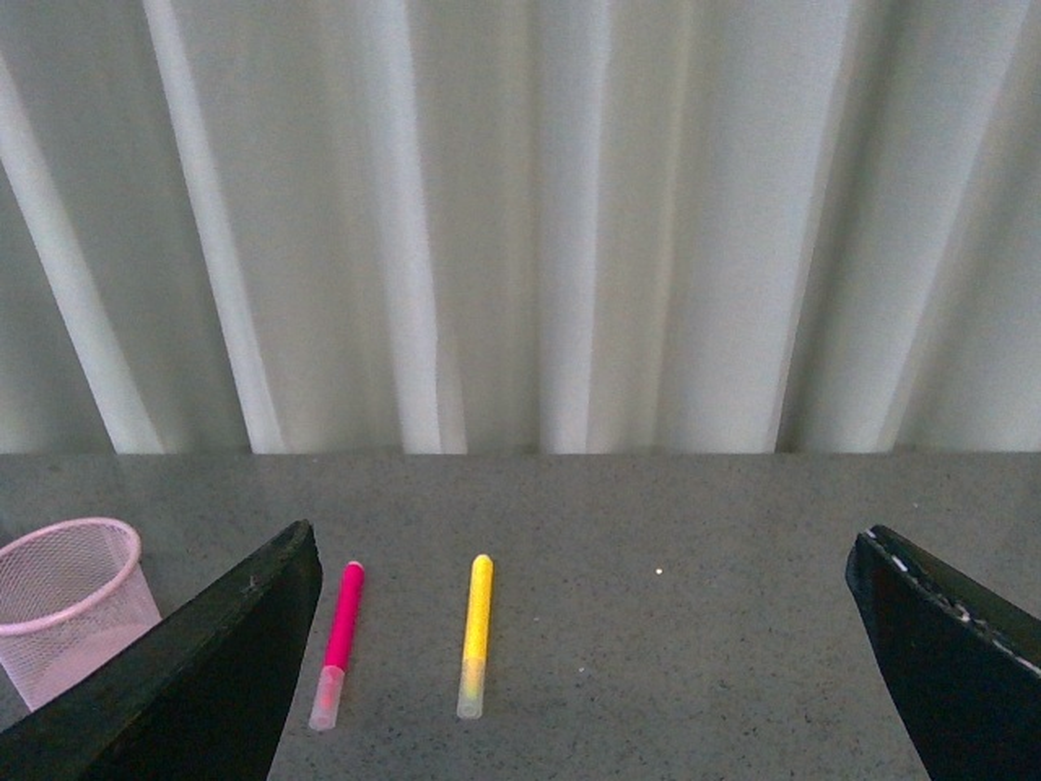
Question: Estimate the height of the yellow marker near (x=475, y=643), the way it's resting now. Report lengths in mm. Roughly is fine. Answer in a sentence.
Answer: The yellow marker near (x=475, y=643) stands 18 mm high.

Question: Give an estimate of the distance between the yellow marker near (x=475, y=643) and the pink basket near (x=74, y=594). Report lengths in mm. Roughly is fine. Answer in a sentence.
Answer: The straight-line distance between the yellow marker near (x=475, y=643) and the pink basket near (x=74, y=594) is 251 mm.

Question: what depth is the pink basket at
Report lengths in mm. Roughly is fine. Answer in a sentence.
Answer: Seen from the camera, the pink basket lies at a depth of 395 mm.

